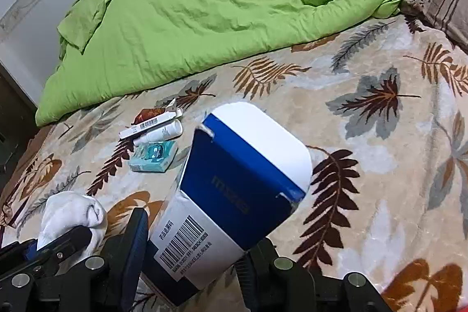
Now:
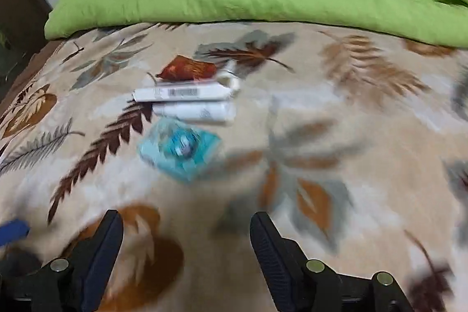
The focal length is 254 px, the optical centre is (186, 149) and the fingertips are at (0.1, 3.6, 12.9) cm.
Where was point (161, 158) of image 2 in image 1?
[143, 162]
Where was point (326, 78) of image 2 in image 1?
[237, 91]
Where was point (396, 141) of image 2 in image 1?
[285, 104]
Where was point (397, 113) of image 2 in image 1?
[282, 90]
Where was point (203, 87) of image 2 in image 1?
[159, 116]
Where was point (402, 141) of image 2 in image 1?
[289, 103]
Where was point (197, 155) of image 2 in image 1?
[164, 154]
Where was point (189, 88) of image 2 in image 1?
[151, 120]
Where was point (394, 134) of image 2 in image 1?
[283, 101]
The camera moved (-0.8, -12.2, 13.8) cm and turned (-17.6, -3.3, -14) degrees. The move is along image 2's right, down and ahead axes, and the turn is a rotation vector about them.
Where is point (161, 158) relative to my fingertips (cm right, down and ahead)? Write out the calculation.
In image 1: (143, 162)
Lens distortion: small
Without the rotation = (143, 162) rotated by (17.6, 3.3, 14) degrees = (164, 74)
Disparity in y = 74 - 158 = -84 px
Pixels from centre = 74 - 149 = -75 px
Depth = (focal length · move down - pixels from centre · move ahead) / disparity = (254 · (-12.2) - (-75) · 13.8) / (-84) = (-3098.8 - (-1035)) / (-84) = -2063.8 / (-84) = 24.6 cm
Right of the camera = (x - centre x) · depth / focal length = (161 - 186) · 24.6 / 254 = -2.4 cm
Down from the camera = (y - centre y) · depth / focal length = (158 - 149) · 24.6 / 254 = 0.9 cm
From the fingertips = (right, down, depth) - fingertips = (-2.4, 0.9, 24.6) - (0.1, 3.6, 12.9) = (-2.5, -2.7, 11.7) cm
Between the fingers? no
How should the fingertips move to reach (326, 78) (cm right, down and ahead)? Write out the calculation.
In image 1: (237, 91)
Lens distortion: too large to triangulate
Depth by eye ≈ 25.8 cm
Right of the camera ≈ 16.5 cm
Down from the camera ≈ -8.4 cm
From the fingertips = (right, down, depth) - fingertips = (16.5, -8.4, 25.8) - (0.1, 3.6, 12.9) = (16.4, -12.0, 12.9) cm
Between the fingers? no
